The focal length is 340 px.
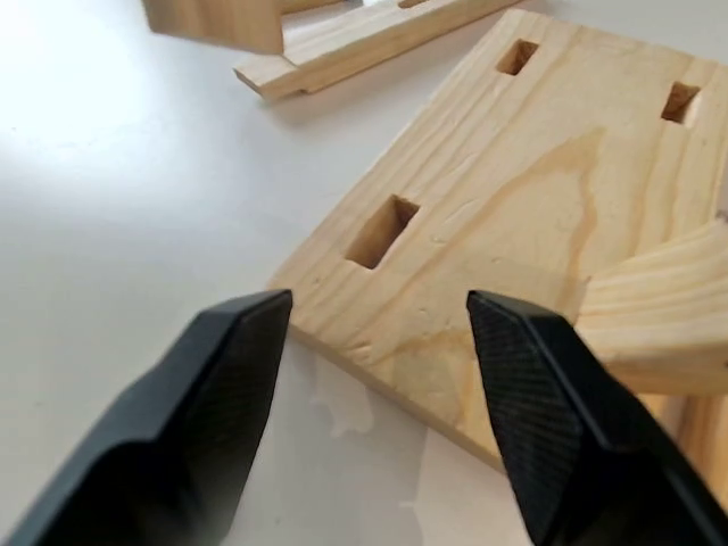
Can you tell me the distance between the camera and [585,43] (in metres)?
0.193

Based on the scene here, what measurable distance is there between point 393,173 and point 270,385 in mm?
105

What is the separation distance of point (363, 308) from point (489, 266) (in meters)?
0.048

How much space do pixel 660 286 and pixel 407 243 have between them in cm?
7.7

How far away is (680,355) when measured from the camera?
8.1 centimetres

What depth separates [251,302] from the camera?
0.269ft

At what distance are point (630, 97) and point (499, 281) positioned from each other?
0.429 ft

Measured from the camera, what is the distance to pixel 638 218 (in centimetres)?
13.3

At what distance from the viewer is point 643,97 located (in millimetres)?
168

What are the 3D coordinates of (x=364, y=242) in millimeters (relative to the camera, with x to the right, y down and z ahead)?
(-2, -19, 139)

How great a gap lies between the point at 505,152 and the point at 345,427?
0.435 feet

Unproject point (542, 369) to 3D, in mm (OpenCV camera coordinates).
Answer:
(30, 14, 61)

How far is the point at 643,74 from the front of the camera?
177 millimetres

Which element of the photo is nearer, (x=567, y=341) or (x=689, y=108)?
(x=567, y=341)

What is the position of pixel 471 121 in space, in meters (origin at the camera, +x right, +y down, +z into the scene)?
(0.048, -0.080, 0.165)

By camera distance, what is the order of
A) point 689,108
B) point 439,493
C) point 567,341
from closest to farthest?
point 567,341, point 439,493, point 689,108

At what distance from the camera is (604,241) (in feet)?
0.422

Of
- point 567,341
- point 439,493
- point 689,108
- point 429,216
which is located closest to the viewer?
point 567,341

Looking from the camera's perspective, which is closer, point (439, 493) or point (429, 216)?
point (439, 493)

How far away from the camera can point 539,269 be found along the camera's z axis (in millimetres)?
124

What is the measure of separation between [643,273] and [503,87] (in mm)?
124

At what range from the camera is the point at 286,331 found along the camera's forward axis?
9.6cm

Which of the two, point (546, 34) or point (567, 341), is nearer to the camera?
point (567, 341)
